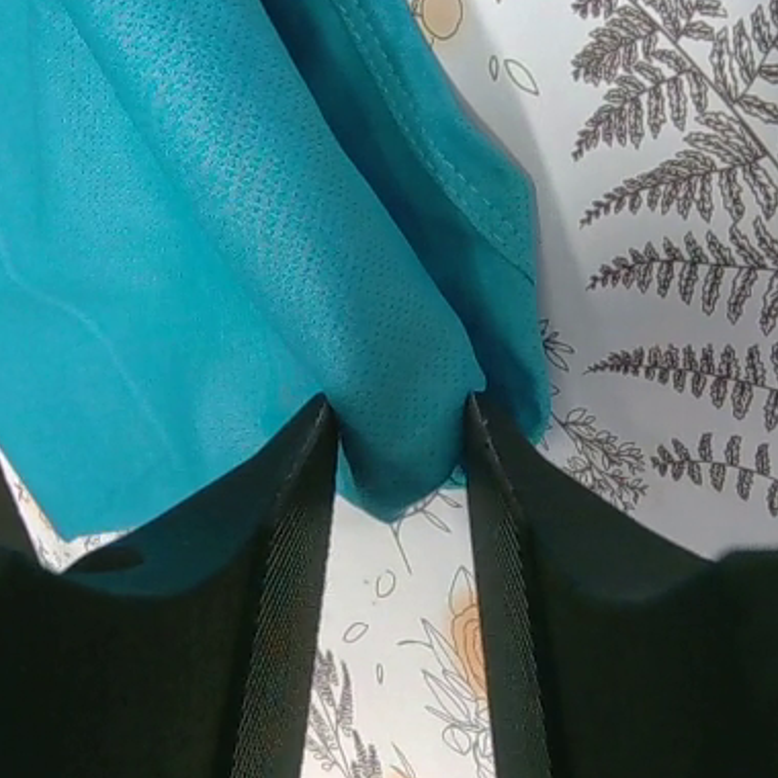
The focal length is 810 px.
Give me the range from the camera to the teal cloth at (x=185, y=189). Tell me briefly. The depth is 5.4 inches.
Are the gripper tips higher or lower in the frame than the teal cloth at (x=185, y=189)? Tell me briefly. In the frame, the gripper tips appear lower than the teal cloth at (x=185, y=189).
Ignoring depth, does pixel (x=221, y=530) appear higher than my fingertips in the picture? No.
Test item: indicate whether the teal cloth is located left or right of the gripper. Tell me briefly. For the teal cloth, it's left.
